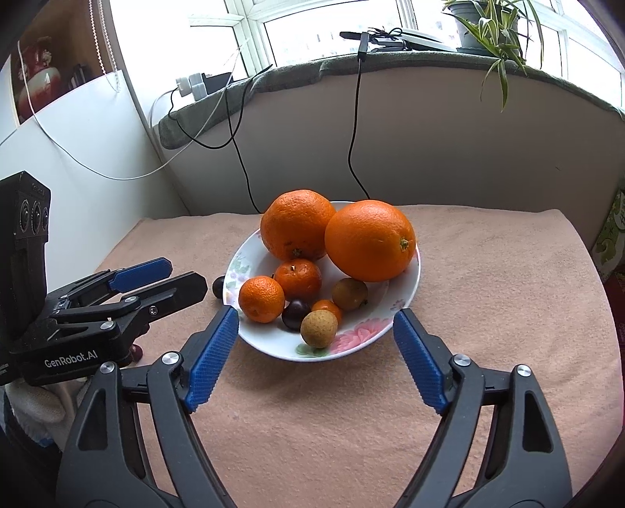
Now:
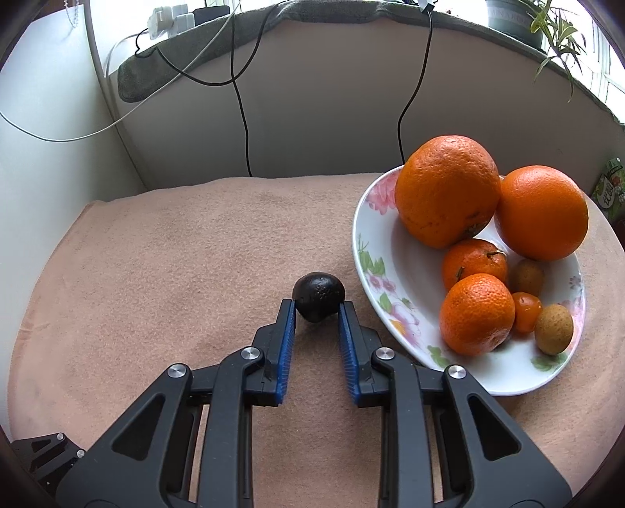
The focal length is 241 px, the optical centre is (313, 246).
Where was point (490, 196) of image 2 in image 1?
[301, 230]
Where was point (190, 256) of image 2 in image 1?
[186, 259]
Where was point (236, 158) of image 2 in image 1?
[244, 194]
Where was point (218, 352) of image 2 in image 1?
hidden
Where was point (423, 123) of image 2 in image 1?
[378, 160]
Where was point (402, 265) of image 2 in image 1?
[264, 271]
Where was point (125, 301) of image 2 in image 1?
hidden
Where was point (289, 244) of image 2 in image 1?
[229, 256]
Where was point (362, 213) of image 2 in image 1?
[250, 241]
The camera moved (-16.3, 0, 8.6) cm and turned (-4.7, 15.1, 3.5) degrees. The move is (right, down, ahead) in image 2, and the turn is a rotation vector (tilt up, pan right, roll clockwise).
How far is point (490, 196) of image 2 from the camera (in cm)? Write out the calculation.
In image 1: (301, 230)
Lens distortion: too large to triangulate
Depth by eye ≈ 10.6 cm
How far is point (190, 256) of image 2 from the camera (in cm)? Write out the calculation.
In image 1: (186, 259)
Lens distortion: too large to triangulate
Depth by eye ≈ 17.1 cm
